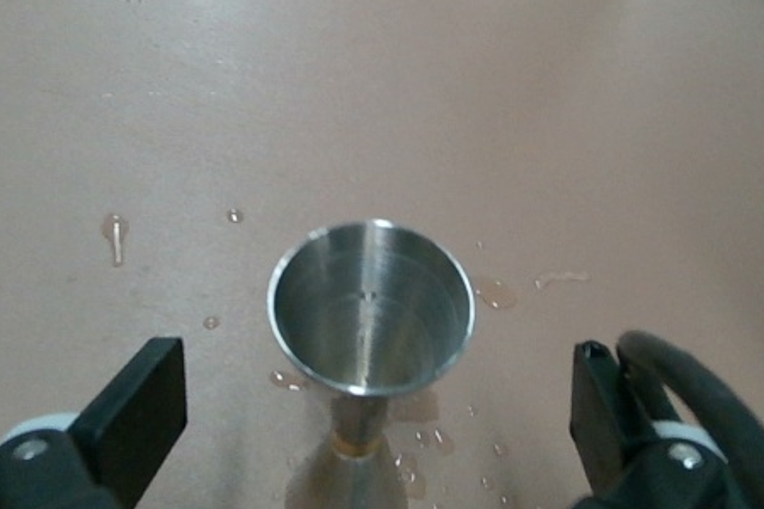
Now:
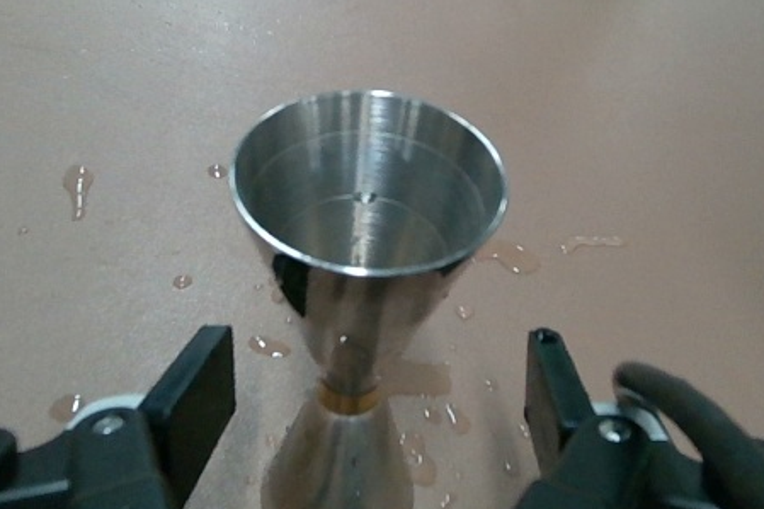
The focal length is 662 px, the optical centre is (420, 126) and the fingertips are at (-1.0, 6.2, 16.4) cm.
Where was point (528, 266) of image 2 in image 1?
[506, 301]
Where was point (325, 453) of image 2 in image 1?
[338, 482]
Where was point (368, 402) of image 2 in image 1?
[370, 447]
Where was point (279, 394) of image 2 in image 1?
[297, 421]
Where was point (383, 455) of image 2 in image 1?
[383, 480]
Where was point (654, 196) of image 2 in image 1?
[621, 229]
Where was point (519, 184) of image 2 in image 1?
[501, 222]
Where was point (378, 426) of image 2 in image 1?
[378, 460]
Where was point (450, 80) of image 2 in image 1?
[441, 117]
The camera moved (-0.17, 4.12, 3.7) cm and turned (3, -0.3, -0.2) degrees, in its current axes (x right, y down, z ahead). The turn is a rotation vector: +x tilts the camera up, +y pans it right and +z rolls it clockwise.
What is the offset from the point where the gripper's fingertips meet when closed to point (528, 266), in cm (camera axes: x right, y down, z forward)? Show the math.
In image 1: (506, 301)
Lens distortion: small
Without the rotation = (506, 301) rotated by (-3, 0.3, 0.2) degrees = (510, 339)
Disparity in y = 339 - 266 = 73 px
Pixels from centre = 339 - 126 = 213 px
Depth = (focal length * move down - pixels from centre * move ahead) / disparity = (662 * 4.12 - 213 * 3.7) / 73 = (2727.44 - 788.1) / 73 = 1939.34 / 73 = 26.6 cm
Right of the camera = (x - centre x) * depth / focal length = (528 - 420) * 26.6 / 662 = 4.3 cm
Down from the camera = (y - centre y) * depth / focal length = (266 - 126) * 26.6 / 662 = 5.6 cm
Offset = (right, down, depth) - fingertips = (4.3, 5.6, 26.6) - (-1.0, 6.2, 16.4) = (5.3, -0.6, 10.2) cm
If I closed now, would that point be between the fingertips? no
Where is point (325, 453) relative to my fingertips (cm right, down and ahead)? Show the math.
In image 1: (338, 482)
Lens distortion: small
Without the rotation = (338, 482) rotated by (-3, 0.3, 0.2) degrees = (338, 527)
Disparity in y = 527 - 453 = 74 px
Pixels from centre = 527 - 126 = 401 px
Depth = (focal length * move down - pixels from centre * move ahead) / disparity = (662 * 4.12 - 401 * 3.7) / 74 = (2727.44 - 1483.7) / 74 = 1243.74 / 74 = 16.8 cm
Right of the camera = (x - centre x) * depth / focal length = (325 - 420) * 16.8 / 662 = -2.4 cm
Down from the camera = (y - centre y) * depth / focal length = (453 - 126) * 16.8 / 662 = 8.3 cm
Offset = (right, down, depth) - fingertips = (-2.4, 8.3, 16.8) - (-1.0, 6.2, 16.4) = (-1.4, 2.1, 0.4) cm
If I closed now, would that point be between the fingertips? no
